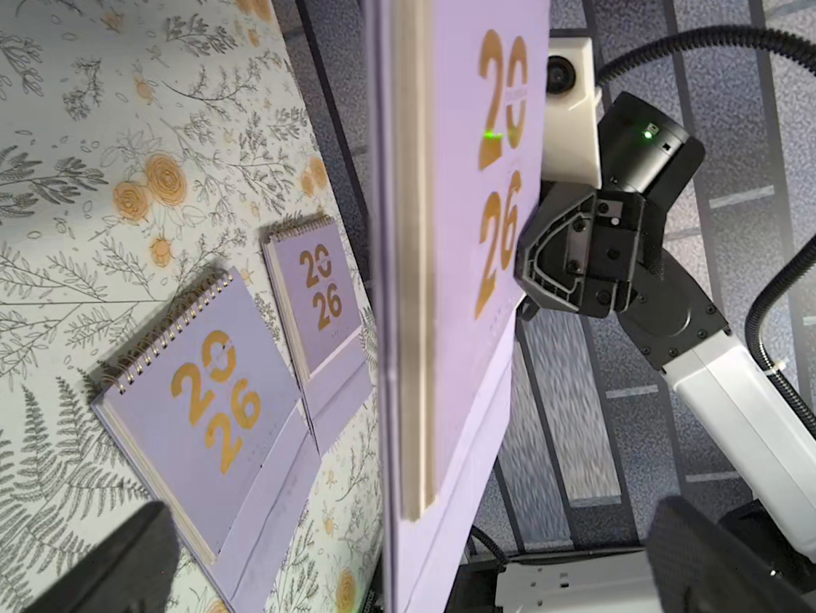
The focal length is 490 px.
1. Is the tool tip left of the gold spiral binding seen at [214, 287]? Yes or no?
no
2. How much reach is still needed along the approach axis to get level with the gold spiral binding seen at [214, 287]?
27.2 cm
